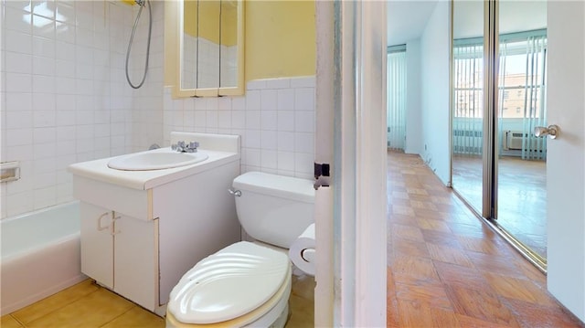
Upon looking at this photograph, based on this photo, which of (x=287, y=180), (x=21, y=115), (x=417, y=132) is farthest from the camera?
(x=417, y=132)

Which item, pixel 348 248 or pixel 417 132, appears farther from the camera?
pixel 417 132

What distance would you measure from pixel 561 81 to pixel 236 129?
5.08 ft

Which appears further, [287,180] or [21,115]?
[21,115]

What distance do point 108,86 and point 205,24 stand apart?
40.2 inches

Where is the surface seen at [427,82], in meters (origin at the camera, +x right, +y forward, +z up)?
(2.22, 4.45, 1.34)

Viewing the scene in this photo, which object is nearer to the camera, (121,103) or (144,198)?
(144,198)

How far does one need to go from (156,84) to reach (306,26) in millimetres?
1341

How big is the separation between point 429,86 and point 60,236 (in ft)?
15.6

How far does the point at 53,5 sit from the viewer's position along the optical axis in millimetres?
1792

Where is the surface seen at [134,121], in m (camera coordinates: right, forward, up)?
(-1.33, 2.29, 0.36)

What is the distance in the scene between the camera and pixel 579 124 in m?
1.01

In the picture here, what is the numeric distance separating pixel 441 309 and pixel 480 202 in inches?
58.6

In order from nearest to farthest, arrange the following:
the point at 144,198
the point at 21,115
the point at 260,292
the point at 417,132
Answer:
1. the point at 260,292
2. the point at 144,198
3. the point at 21,115
4. the point at 417,132

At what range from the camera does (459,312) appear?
1.15 m

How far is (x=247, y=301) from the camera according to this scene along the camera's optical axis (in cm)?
86

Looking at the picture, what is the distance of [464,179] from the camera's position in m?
2.76

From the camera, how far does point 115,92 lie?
2188 mm

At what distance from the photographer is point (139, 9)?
83.4 inches

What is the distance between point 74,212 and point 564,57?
2.90 metres

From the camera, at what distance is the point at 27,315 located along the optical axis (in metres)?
1.26

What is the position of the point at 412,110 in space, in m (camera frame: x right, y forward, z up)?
(2.51, 5.65, 1.13)

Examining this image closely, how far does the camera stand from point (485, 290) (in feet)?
4.23
